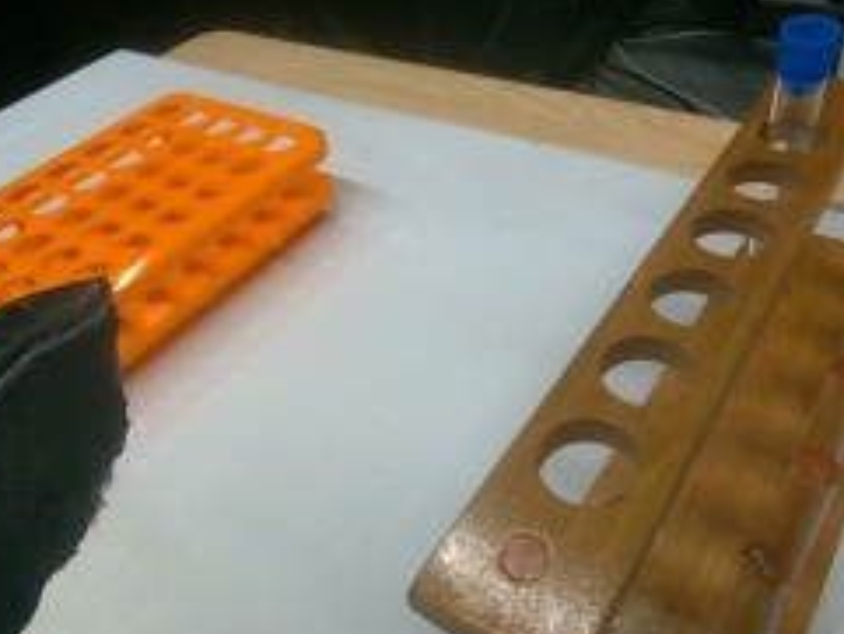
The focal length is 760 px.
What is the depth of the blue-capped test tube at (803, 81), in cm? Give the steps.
True span ≈ 4.2 cm
Opposite edges: (792, 149), (815, 14)
Apparent span = √((815 − 792)² + (149 − 14)²) = 137 px
Distance from the camera = focal length × true span / apparent span = 760 × 4.2 / 137 = 23.3 cm
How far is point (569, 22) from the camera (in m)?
1.749
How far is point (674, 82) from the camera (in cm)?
178.0
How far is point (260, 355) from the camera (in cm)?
32.8
